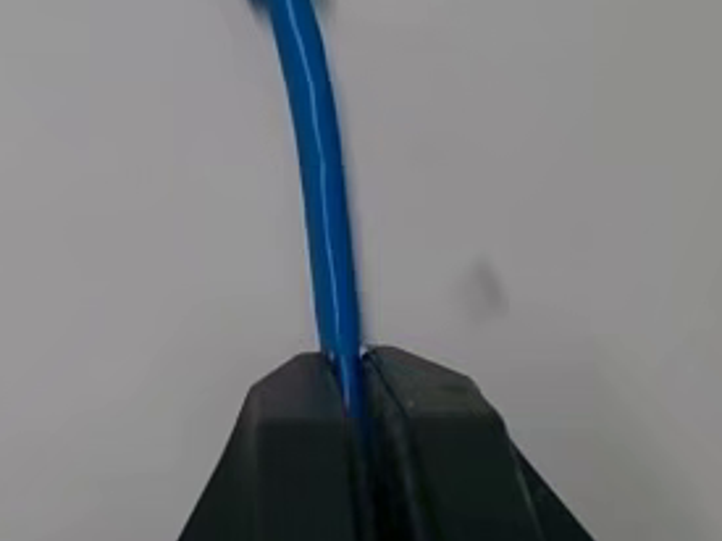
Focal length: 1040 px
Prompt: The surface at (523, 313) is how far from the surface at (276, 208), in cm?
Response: 3cm.

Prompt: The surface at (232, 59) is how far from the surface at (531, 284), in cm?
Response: 5cm.

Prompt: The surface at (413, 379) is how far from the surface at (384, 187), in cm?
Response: 4cm.

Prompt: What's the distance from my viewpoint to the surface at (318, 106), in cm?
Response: 12cm.

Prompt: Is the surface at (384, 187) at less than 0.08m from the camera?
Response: No.

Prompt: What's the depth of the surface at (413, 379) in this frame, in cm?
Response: 9cm.

